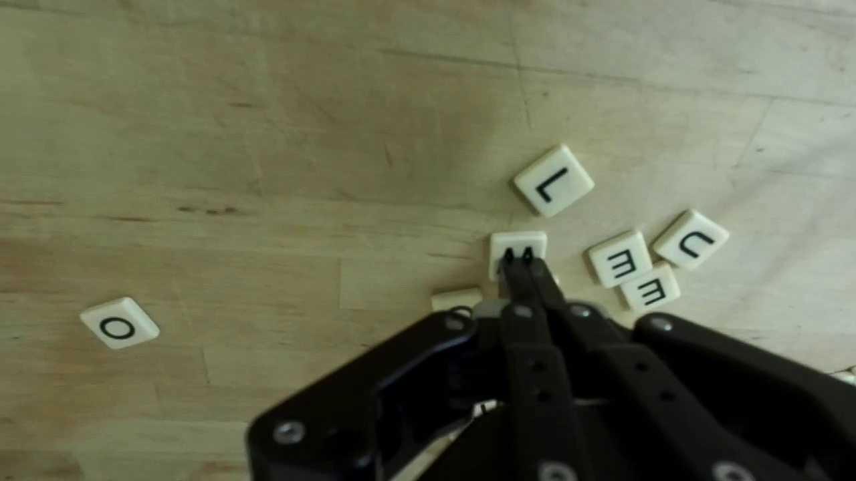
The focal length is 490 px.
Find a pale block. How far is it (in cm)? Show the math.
Location: (619, 256)
Endpoints: (595, 269), (647, 248)
Apparent span = √((647 − 595)² + (269 − 248)²) = 56 px
Real span ≈ 1.9 cm
Distance from the camera = focal length × real span ÷ apparent span = 490 × 1.9 ÷ 56 = 16.6 cm
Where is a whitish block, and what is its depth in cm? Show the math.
Location: (554, 181)
Endpoints: (529, 200), (579, 163)
Apparent span = √((579 − 529)² + (200 − 163)²) = 62 px
Real span ≈ 1.9 cm
Distance from the camera = focal length × real span ÷ apparent span = 490 × 1.9 ÷ 62 = 15.0 cm
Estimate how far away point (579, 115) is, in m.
0.14
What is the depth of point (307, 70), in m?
0.13
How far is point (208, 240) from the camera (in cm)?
16.1
